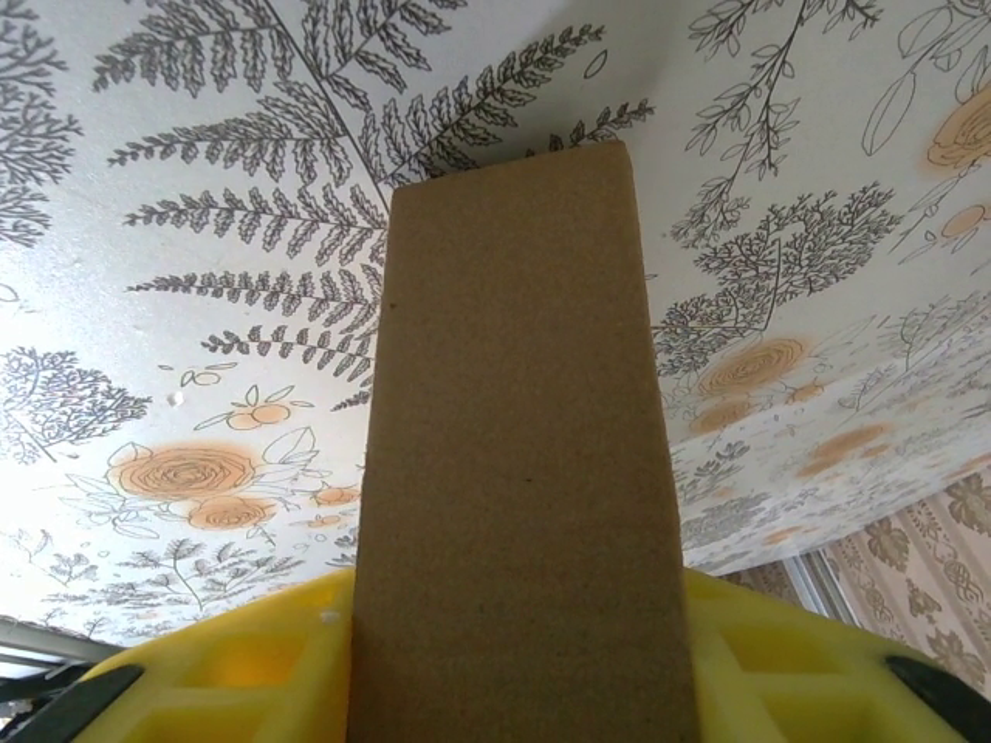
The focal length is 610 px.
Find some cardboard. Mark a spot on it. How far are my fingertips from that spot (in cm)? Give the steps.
Where the fingertips would meet: pixel (512, 593), depth ≈ 9.4 cm
Cardboard: pixel (521, 604), depth ≈ 7.0 cm
Ahead = object depth - fingertip depth = 7.0 - 9.4 = -2.4 cm
Right of the fingertips ≈ 0.1 cm
Down from the fingertips ≈ -0.7 cm
Distance = √(ahead² + right² + down²) = √((-2.4)² + 0.1² + (-0.7)²) = 2.5 cm
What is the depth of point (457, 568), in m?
0.074
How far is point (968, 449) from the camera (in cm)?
46.1
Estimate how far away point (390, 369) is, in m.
0.086
